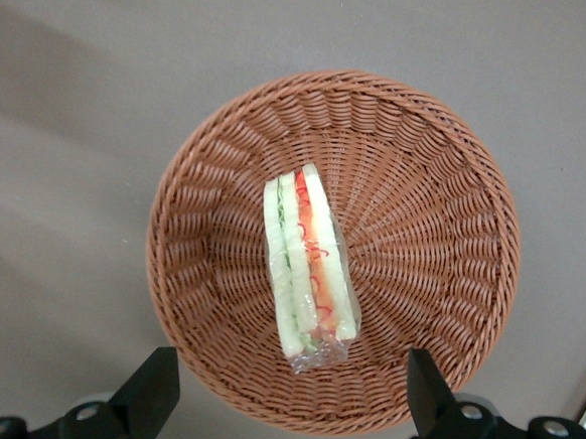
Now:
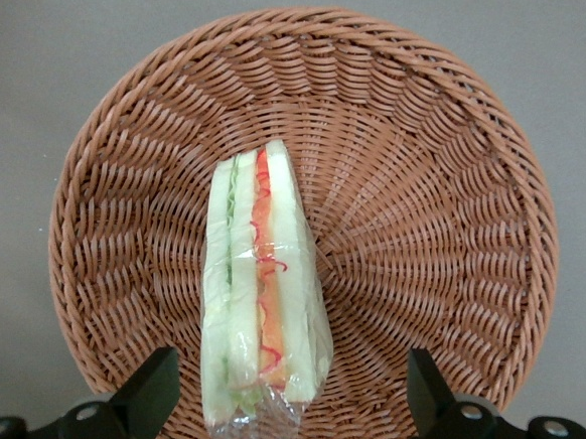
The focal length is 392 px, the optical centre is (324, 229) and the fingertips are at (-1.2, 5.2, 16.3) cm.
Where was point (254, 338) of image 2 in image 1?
[312, 301]
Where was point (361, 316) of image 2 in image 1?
[378, 293]
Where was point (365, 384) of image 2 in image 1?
[384, 346]
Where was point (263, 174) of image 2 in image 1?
[301, 189]
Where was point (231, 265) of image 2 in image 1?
[288, 254]
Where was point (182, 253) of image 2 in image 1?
[238, 252]
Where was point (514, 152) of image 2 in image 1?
[482, 164]
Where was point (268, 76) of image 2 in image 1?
[300, 117]
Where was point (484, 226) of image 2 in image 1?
[466, 218]
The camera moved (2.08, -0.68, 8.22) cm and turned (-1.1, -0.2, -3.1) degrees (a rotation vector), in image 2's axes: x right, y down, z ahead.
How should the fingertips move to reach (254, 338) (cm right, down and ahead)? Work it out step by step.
In image 1: (312, 301)
Lens distortion: small
Corrected for the turn = (312, 301) rotated by (1.1, 0.2, 3.1) degrees = (310, 293)
Disparity in x = 310 - 254 = 56 px
Pixels from centre = 310 - 324 = -14 px
Depth = (focal length × move right - pixels from centre × move ahead) / disparity = (392 × 2.08 - (-14) × 8.22) / 56 = (815.36 - (-115.08)) / 56 = 930.44 / 56 = 16.6 cm
Right of the camera = (x - centre x) × depth / focal length = (254 - 324) × 16.6 / 392 = -3.0 cm
Down from the camera = (y - centre y) × depth / focal length = (338 - 229) × 16.6 / 392 = 4.6 cm
Offset = (right, down, depth) - fingertips = (-3.0, 4.6, 16.6) - (-1.2, 5.2, 16.3) = (-1.8, -0.6, 0.3) cm
Between the fingers? yes
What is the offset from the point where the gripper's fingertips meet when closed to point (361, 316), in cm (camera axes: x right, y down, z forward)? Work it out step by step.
In image 1: (378, 293)
Lens distortion: small
Corrected for the turn = (378, 293) rotated by (1.1, 0.2, 3.1) degrees = (376, 288)
Disparity in y = 288 - 316 = -28 px
Pixels from centre = 288 - 229 = 59 px
Depth = (focal length × move down - pixels from centre × move ahead) / disparity = (392 × (-0.68) - 59 × 8.22) / (-28) = (-266.56 - 484.98) / (-28) = -751.54 / (-28) = 26.8 cm
Right of the camera = (x - centre x) × depth / focal length = (361 - 324) × 26.8 / 392 = 2.5 cm
Down from the camera = (y - centre y) × depth / focal length = (316 - 229) × 26.8 / 392 = 5.9 cm
Offset = (right, down, depth) - fingertips = (2.5, 5.9, 26.8) - (-1.2, 5.2, 16.3) = (3.7, 0.7, 10.5) cm
Between the fingers? no
